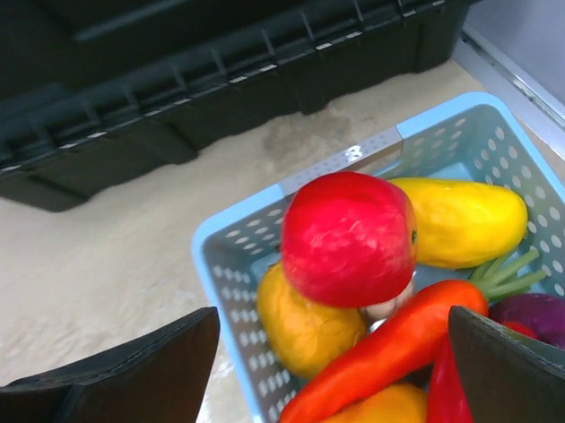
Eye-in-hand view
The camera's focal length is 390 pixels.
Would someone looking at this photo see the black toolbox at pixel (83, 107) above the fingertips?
yes
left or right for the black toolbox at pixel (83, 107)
left
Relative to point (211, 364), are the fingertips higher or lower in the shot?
higher
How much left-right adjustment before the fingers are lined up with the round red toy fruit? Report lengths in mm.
right 8
